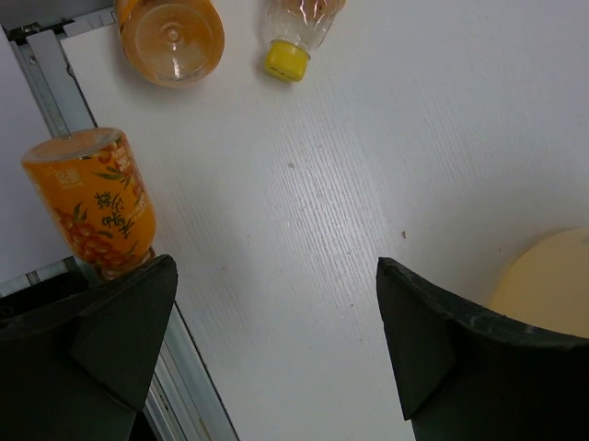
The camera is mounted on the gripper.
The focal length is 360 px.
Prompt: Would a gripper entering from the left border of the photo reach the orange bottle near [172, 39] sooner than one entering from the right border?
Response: yes

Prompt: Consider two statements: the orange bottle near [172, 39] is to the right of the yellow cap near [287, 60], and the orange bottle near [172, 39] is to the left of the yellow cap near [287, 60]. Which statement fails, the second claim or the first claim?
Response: the first claim

